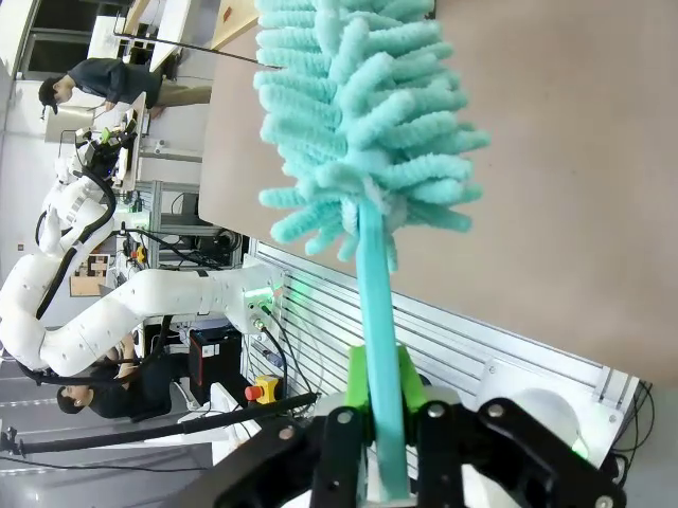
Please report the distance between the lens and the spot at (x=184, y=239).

It's 2.512 m away.

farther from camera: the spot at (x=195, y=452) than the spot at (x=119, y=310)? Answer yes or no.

Yes

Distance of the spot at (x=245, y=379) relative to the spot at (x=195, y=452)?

Estimated: 2.752 m.

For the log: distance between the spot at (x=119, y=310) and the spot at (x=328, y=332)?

Roughly 0.484 m.

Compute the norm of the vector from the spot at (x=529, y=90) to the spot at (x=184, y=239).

Close to 2.477 m.

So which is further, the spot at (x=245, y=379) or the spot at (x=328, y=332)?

That would be the spot at (x=245, y=379).

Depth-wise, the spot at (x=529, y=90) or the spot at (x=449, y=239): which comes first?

Going with the spot at (x=529, y=90).

